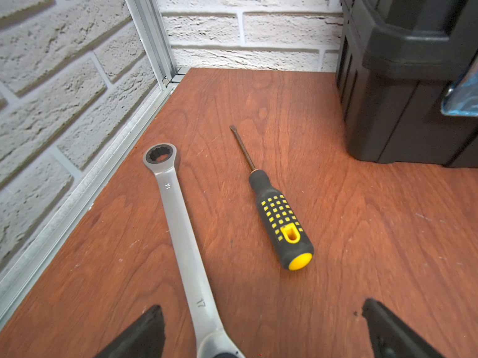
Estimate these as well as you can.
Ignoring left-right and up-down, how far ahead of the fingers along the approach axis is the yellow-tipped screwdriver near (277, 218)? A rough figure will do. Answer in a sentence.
In the gripper's forward direction, the gap from the tips to the yellow-tipped screwdriver near (277, 218) measures 7 centimetres.

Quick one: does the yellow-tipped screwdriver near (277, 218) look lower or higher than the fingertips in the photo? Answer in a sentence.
The yellow-tipped screwdriver near (277, 218) is higher in the photo.

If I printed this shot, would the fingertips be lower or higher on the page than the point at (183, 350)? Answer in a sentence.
In the shot, the fingertips appear higher than the point at (183, 350).

